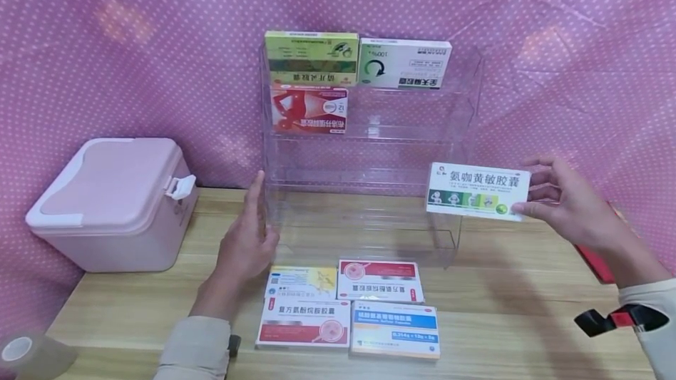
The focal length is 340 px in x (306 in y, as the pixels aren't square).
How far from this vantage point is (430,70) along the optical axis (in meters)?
0.497

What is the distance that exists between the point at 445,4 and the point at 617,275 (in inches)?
16.34

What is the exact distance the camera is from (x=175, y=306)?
1.778 feet

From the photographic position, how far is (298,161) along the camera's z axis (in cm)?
69.0

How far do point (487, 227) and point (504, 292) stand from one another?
144mm

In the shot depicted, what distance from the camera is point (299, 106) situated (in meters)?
0.507

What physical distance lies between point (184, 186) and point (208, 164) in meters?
0.133

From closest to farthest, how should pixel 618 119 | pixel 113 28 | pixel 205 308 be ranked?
1. pixel 205 308
2. pixel 113 28
3. pixel 618 119

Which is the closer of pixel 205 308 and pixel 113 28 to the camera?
pixel 205 308

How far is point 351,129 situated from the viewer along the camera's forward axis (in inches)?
25.34

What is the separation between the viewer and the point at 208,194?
0.697 meters

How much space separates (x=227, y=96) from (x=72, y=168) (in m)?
0.270

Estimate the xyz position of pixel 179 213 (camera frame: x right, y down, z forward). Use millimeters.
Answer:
(-280, 47, 611)

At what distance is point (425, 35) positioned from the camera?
0.492 metres

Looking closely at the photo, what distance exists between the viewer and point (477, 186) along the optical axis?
46.3 centimetres

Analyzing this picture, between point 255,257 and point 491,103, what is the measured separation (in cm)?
46.6

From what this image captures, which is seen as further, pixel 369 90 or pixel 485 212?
pixel 369 90

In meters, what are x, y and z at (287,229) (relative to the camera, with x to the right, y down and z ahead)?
(-0.097, 0.084, 0.653)

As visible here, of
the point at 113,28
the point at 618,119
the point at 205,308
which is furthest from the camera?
the point at 618,119

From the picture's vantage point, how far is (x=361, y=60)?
0.489 meters

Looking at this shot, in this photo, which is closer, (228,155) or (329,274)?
(329,274)

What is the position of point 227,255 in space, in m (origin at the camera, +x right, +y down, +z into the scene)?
(-0.152, 0.100, 0.470)

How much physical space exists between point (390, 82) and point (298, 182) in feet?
1.012
